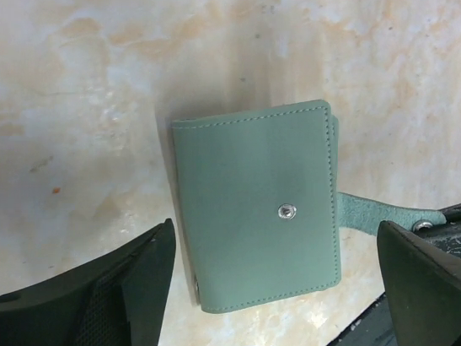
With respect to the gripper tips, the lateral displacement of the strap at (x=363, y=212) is forty-five millimetres right.
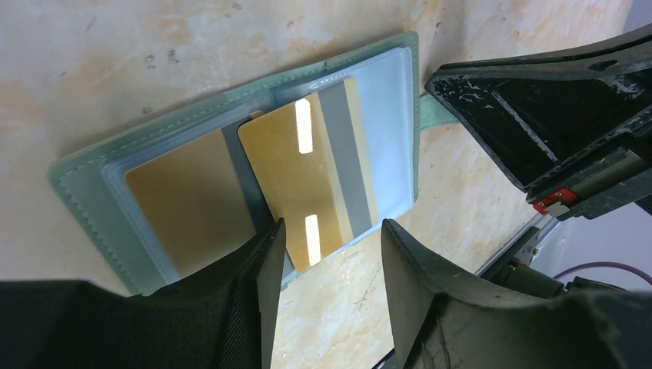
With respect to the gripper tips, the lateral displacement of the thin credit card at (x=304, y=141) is eleven millimetres left.
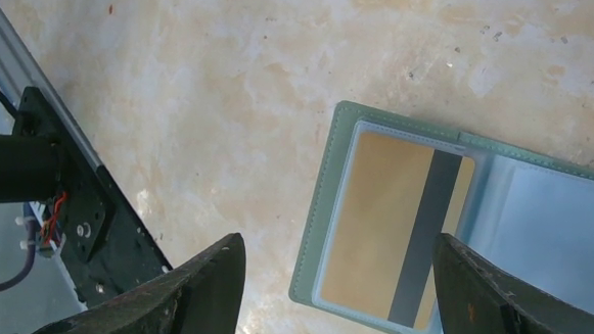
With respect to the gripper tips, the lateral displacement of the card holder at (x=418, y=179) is thirty-five millimetres right.
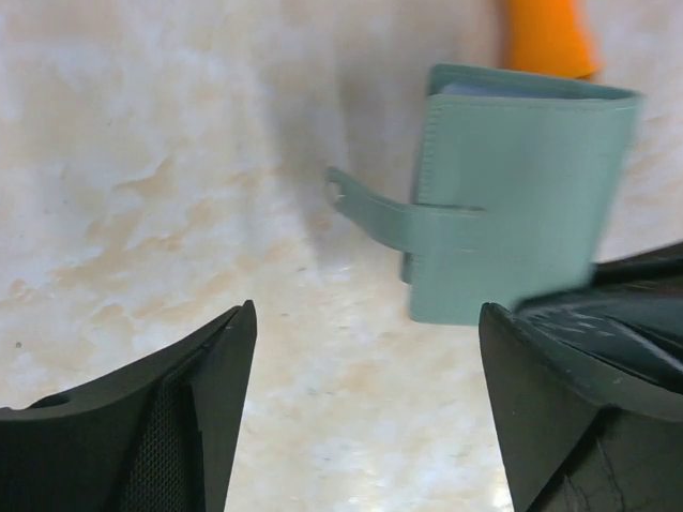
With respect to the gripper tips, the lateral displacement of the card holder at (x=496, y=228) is fifty-one millimetres right.
